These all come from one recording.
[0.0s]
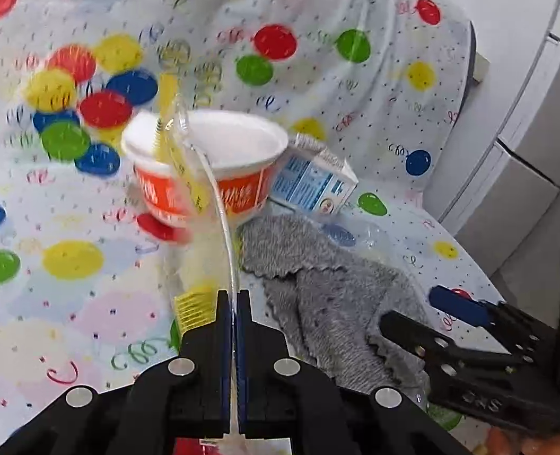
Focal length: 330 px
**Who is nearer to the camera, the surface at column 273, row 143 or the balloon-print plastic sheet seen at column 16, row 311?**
the balloon-print plastic sheet seen at column 16, row 311

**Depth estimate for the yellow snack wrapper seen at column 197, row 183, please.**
~146 mm

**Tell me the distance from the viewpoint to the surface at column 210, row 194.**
~143 mm

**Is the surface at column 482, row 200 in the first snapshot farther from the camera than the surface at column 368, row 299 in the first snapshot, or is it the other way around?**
the surface at column 482, row 200 in the first snapshot

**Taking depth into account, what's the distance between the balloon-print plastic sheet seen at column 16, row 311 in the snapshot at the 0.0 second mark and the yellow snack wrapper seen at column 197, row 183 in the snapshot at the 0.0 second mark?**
~155 mm

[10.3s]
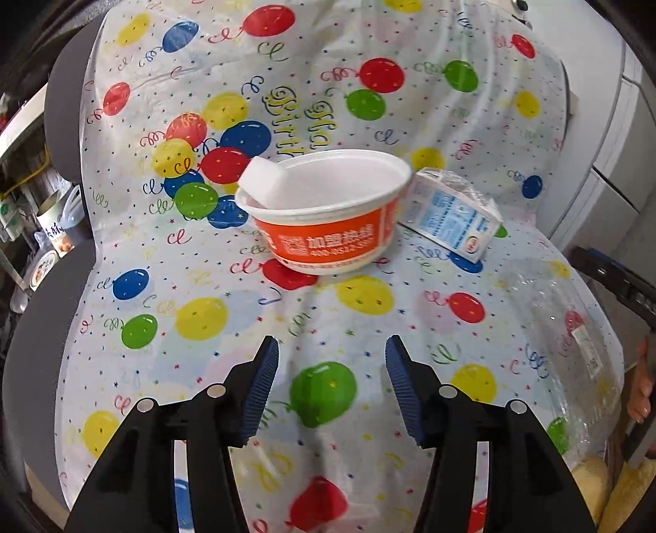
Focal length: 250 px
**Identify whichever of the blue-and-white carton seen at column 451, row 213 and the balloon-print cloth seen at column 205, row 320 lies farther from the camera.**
the blue-and-white carton

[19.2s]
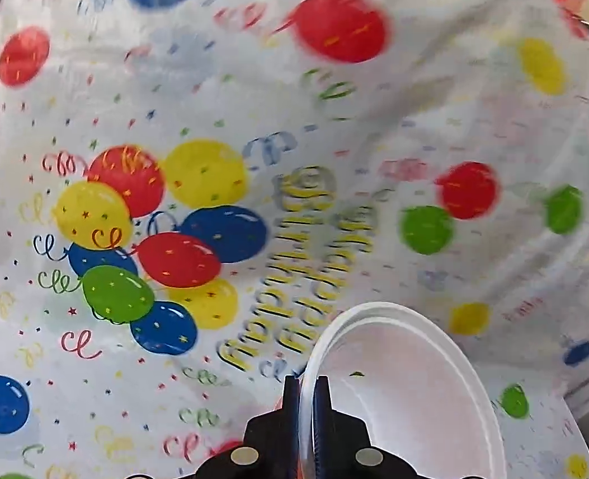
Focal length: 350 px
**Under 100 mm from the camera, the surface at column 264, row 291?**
no

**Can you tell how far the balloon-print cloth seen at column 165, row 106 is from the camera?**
~162 mm

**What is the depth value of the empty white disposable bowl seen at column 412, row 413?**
~183 mm

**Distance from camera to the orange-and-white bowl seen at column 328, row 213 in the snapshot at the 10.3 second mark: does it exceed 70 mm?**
yes

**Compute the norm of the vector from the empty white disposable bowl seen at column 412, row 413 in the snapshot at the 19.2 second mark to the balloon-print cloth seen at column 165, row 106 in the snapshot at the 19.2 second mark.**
~225 mm

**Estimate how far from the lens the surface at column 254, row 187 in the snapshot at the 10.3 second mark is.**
~164 mm

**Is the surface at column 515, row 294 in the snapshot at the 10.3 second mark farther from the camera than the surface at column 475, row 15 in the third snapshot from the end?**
no

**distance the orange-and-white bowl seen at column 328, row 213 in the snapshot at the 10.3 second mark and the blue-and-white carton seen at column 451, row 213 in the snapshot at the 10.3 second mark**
~159 mm

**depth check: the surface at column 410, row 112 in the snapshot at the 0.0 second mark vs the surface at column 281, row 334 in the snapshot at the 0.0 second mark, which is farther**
the surface at column 410, row 112 in the snapshot at the 0.0 second mark

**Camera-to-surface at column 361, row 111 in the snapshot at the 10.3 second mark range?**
~217 mm

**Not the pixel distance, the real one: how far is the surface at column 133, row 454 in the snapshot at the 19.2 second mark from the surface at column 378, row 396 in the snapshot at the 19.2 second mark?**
~152 mm

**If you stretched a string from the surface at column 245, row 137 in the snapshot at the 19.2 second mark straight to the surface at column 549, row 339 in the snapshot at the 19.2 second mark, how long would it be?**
~346 mm

